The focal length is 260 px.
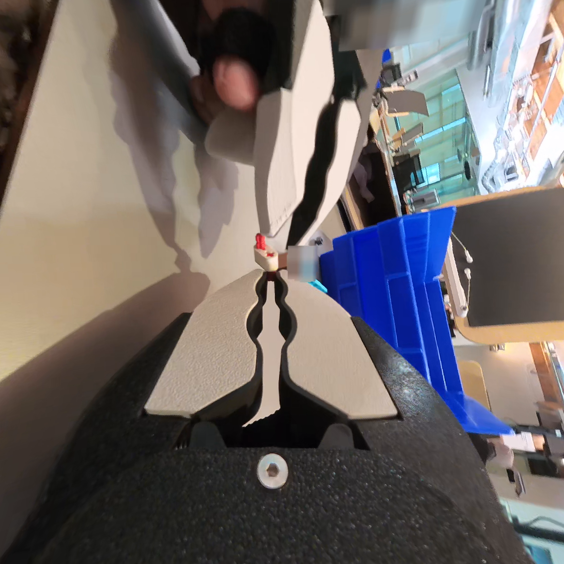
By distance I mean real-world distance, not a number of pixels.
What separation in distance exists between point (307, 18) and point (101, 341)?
153mm

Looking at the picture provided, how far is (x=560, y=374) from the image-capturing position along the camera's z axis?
5.08 meters

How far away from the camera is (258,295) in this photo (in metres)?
0.11

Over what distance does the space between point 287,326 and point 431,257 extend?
370mm

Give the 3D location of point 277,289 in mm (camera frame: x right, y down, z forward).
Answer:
(-2, 4, 123)

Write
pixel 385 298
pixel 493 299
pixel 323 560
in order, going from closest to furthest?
1. pixel 323 560
2. pixel 385 298
3. pixel 493 299

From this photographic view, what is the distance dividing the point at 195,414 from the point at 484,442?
3.82 metres

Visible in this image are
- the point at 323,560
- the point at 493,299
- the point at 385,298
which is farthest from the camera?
the point at 493,299

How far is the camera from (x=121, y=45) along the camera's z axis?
0.487 feet

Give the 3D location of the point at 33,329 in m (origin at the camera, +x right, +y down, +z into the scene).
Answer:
(-0.090, 0.018, 0.090)

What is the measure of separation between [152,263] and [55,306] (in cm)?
4.8

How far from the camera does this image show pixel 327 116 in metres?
0.14

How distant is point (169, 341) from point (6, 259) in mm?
67

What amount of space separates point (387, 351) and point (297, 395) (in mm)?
34

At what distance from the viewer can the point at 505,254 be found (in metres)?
0.58

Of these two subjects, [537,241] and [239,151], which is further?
[537,241]

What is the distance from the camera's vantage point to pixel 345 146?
15.0 cm

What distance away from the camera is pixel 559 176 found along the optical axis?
162.85 inches

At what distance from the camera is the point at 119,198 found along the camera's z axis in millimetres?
128

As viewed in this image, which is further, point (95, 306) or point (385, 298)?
point (385, 298)

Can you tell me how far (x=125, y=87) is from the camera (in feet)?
0.48

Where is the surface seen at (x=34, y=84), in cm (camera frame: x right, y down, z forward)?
(-10.5, -8.3, 10.8)

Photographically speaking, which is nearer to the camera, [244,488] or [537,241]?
[244,488]
